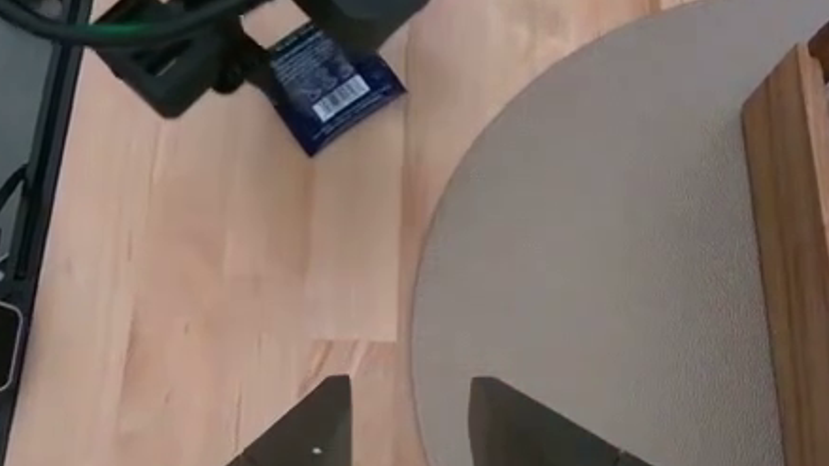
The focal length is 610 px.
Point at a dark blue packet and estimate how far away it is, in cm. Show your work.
Position in the image: (333, 89)
Edge pixels: (295, 32), (357, 123)
Span in the image = sqrt((357 - 295)^2 + (123 - 32)^2) = 110 px
Physical span: about 5.9 cm
Distance from the camera = focal length * physical span / span in the image = 610 * 5.9 / 110 = 32.7 cm
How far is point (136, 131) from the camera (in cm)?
35.1
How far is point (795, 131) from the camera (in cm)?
25.8
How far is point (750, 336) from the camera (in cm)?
27.8
